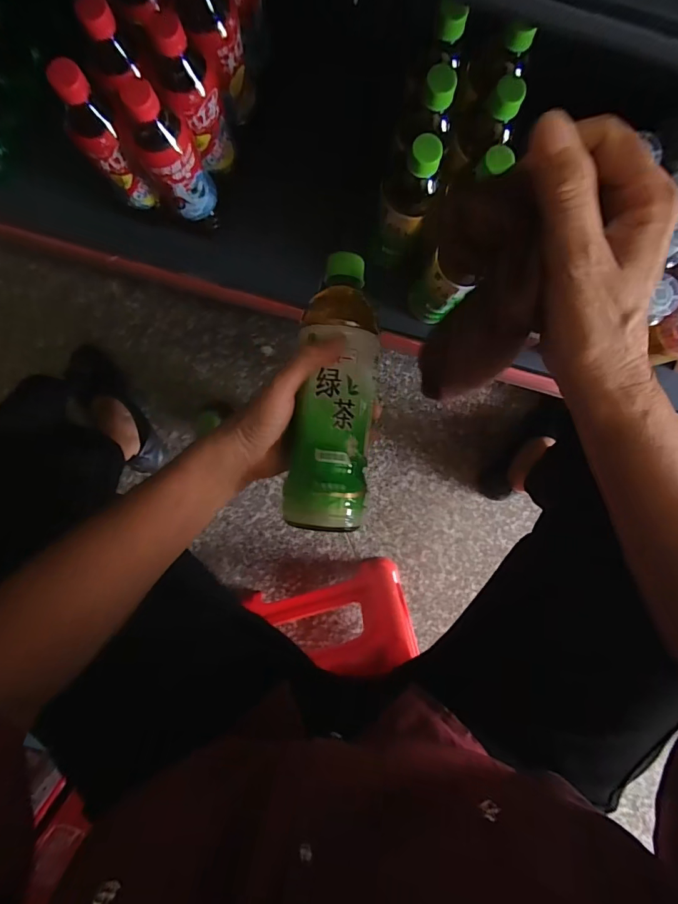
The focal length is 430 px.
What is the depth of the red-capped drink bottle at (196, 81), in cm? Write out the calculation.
Edges: (149, 22), (234, 159)
Physical size ≈ 18.2 cm
Size in the image = √((234 − 149)² + (159 − 22)²) = 161 px
Distance = focal length × physical size / size in the image = 430 × 18.2 / 161 = 48.6 cm
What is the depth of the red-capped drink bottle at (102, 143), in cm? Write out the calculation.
Edges: (53, 59), (141, 210)
Physical size ≈ 19.7 cm
Size in the image = √((141 − 53)² + (210 − 59)²) = 175 px
Distance = focal length × physical size / size in the image = 430 × 19.7 / 175 = 48.4 cm
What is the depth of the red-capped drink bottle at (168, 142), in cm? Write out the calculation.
Edges: (133, 78), (199, 223)
Physical size ≈ 18.2 cm
Size in the image = √((199 − 133)² + (223 − 78)²) = 159 px
Distance = focal length × physical size / size in the image = 430 × 18.2 / 159 = 49.2 cm
